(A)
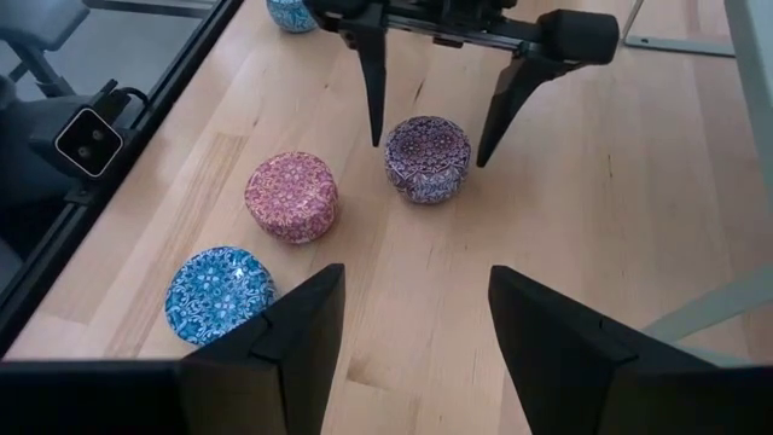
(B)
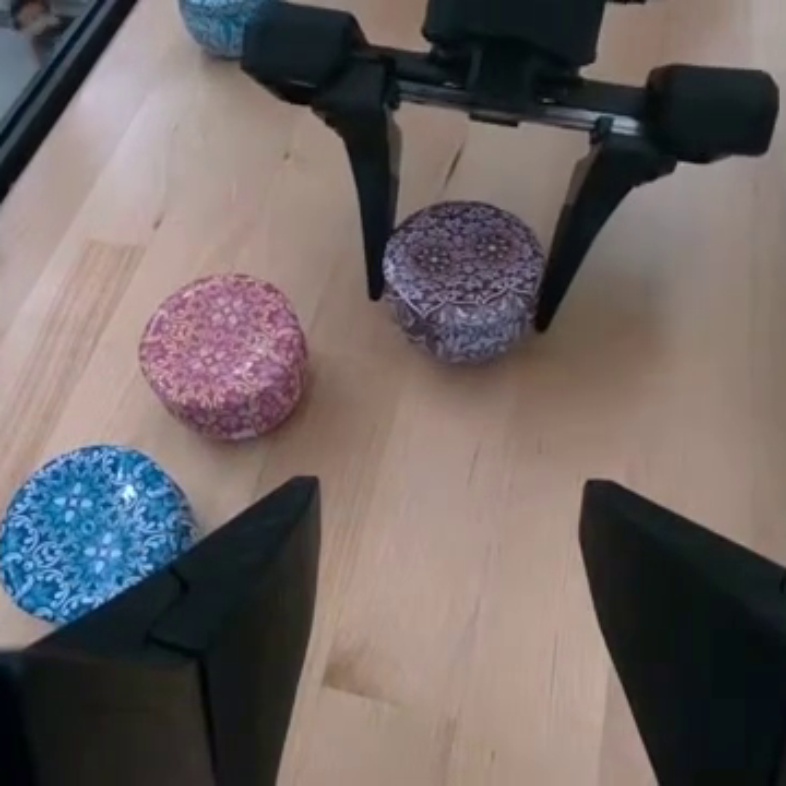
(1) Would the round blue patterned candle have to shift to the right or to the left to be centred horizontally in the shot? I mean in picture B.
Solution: right
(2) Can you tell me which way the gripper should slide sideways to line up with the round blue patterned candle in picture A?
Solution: left
